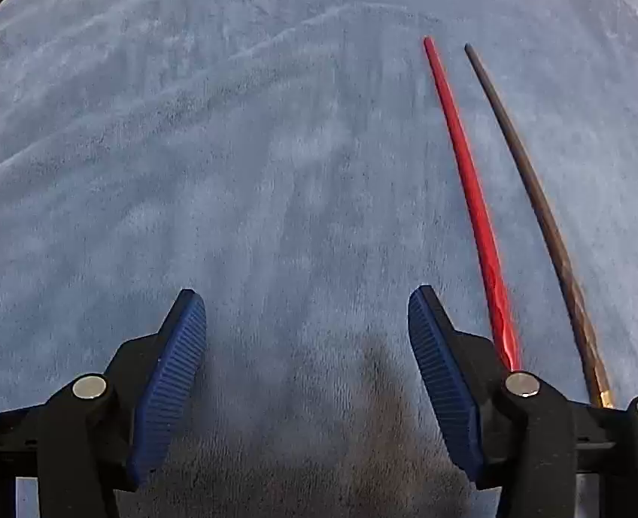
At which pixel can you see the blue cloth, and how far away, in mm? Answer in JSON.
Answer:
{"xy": [153, 138], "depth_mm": 193}

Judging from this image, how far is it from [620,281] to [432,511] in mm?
131

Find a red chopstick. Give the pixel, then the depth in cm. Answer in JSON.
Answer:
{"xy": [469, 166], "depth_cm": 19.9}

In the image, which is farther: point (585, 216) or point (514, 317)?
point (585, 216)

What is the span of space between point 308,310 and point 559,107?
0.183m

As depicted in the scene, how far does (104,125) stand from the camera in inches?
7.65

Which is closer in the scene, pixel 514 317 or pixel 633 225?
pixel 514 317

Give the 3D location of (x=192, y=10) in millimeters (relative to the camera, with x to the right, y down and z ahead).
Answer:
(-75, -143, 234)

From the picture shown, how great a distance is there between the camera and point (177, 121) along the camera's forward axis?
0.651ft

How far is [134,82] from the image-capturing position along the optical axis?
207 millimetres

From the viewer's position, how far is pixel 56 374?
0.148m

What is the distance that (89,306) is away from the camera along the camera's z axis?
0.160 m

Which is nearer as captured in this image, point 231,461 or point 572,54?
point 231,461

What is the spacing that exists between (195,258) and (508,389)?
0.414 ft

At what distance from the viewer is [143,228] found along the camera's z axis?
17.5 centimetres

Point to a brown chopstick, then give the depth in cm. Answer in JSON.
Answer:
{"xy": [527, 175], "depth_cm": 20.2}

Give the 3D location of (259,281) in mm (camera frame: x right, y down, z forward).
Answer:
(-22, 9, 171)

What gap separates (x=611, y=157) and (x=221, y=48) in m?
0.223

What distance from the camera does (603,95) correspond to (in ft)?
0.777

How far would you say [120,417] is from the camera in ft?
0.246
